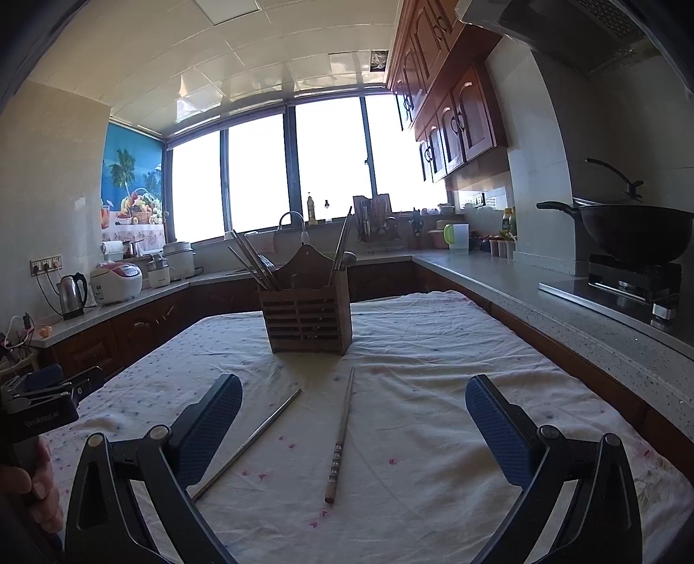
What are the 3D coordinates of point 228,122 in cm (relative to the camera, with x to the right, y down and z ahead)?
(-116.4, -165.4, 191.8)

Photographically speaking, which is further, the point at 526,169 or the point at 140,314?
the point at 140,314

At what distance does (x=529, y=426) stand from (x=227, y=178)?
2605 millimetres

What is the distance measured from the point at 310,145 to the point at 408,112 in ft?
3.004

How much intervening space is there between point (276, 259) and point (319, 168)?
0.850 m

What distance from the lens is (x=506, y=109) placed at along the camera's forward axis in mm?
697

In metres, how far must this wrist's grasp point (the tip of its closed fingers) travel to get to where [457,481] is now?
0.140

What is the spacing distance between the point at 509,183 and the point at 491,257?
0.493 m

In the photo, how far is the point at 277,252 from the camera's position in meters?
2.003

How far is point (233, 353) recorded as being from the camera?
0.473m

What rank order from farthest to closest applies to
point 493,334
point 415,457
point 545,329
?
1. point 493,334
2. point 545,329
3. point 415,457

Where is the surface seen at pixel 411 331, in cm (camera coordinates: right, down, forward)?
(11.3, 6.4, 49.9)

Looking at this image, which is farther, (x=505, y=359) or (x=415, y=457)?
(x=505, y=359)

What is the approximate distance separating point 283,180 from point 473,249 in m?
1.630

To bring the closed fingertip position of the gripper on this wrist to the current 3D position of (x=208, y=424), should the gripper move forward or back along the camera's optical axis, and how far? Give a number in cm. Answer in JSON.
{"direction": "back", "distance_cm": 5.6}

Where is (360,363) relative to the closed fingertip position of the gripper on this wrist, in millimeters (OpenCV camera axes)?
(11, 63, 268)

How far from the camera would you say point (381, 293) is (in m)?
1.517

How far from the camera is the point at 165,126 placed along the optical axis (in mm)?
1718

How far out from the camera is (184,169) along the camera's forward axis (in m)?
2.038

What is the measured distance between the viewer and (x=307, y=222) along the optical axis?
2.002 metres

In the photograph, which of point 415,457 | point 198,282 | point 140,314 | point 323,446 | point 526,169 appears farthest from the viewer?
point 198,282

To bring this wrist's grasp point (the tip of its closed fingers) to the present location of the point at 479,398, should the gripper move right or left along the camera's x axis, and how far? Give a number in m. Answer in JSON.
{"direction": "right", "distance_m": 0.048}

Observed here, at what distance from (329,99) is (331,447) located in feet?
8.294

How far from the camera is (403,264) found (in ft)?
4.831

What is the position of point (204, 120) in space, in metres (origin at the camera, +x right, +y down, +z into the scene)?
(-1.443, -1.731, 1.890)

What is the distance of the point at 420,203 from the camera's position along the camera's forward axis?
6.830 feet

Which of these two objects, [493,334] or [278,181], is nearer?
[493,334]
